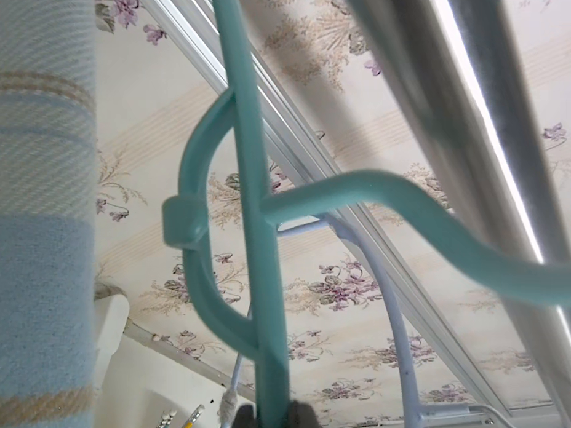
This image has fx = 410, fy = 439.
[request] Depth estimate for point (116, 362), please.
[reply] 565 mm
[request] Depth estimate for point (311, 31), please.
[reply] 305 mm
[request] Depth estimate for point (111, 180), please.
[reply] 428 mm
[request] Depth estimate for point (360, 308), please.
[reply] 625 mm
[request] Depth estimate for point (192, 394), please.
[reply] 669 mm
[request] Depth estimate for point (137, 118), please.
[reply] 370 mm
[request] Let me know the depth of point (453, 165).
[reply] 86 mm
